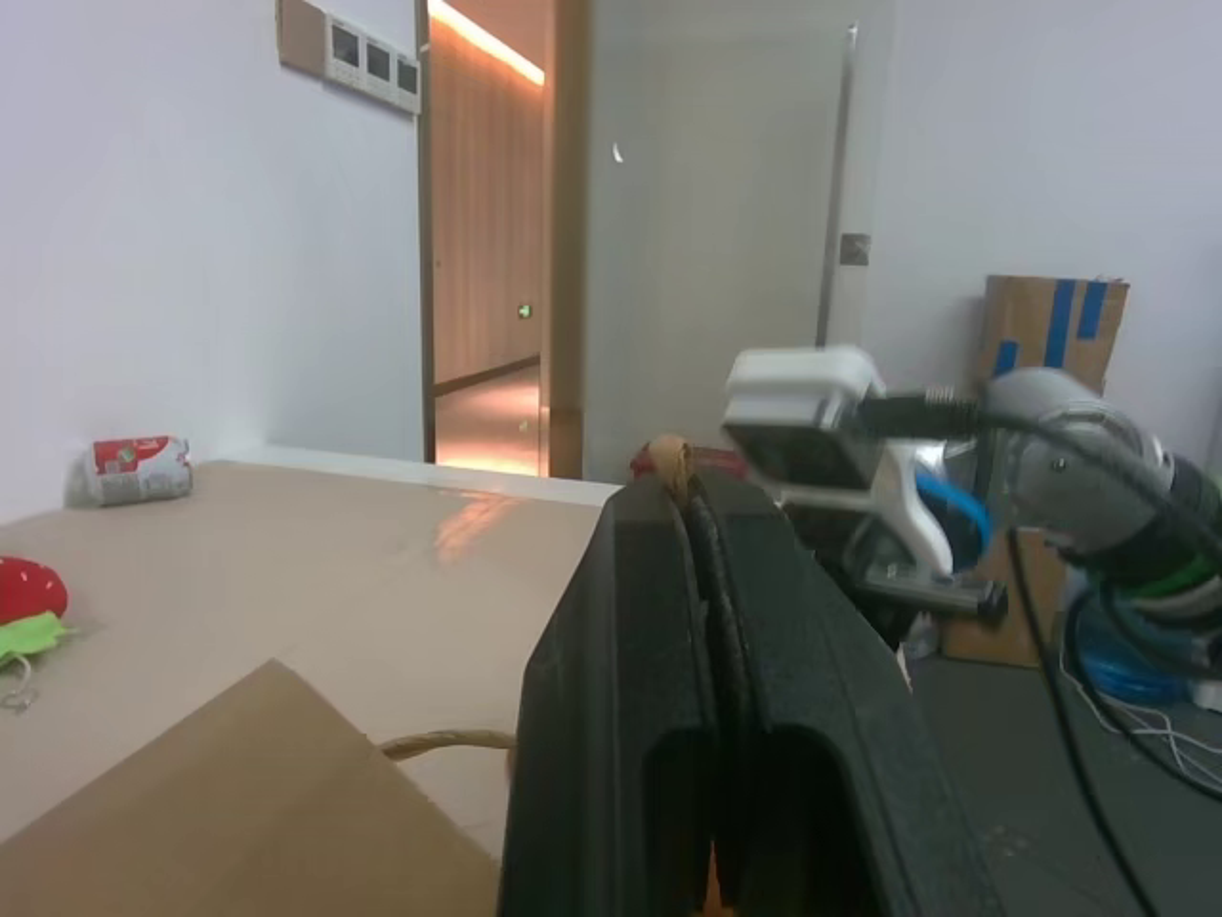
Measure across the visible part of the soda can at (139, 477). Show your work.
Actual size: about 6.2 cm
Edge pixels: (135, 439), (142, 500)
Size in the image = sqrt((142 - 135)^2 + (500 - 439)^2) = 61 px
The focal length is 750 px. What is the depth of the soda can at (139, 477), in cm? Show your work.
Depth = focal length * actual size / size in the image = 750 * 6.2 / 61 = 76.2 cm
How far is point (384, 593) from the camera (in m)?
0.573
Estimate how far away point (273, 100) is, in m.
0.922
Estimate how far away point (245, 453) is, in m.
0.931
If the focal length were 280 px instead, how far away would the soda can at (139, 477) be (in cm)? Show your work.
Depth = focal length * actual size / size in the image = 280 * 6.2 / 61 = 28.5 cm
